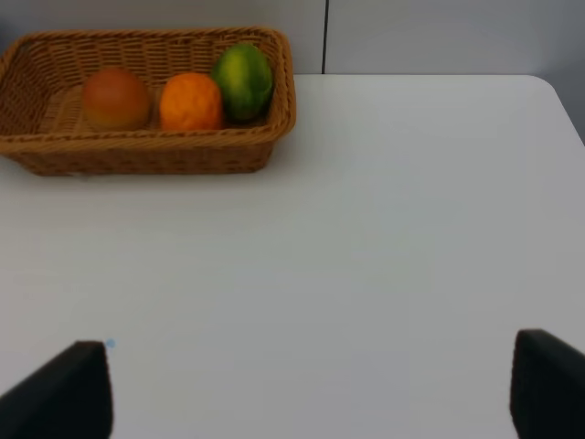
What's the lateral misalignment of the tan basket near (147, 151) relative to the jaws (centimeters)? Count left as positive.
13.1

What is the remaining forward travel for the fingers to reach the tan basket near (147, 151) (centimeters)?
38.1

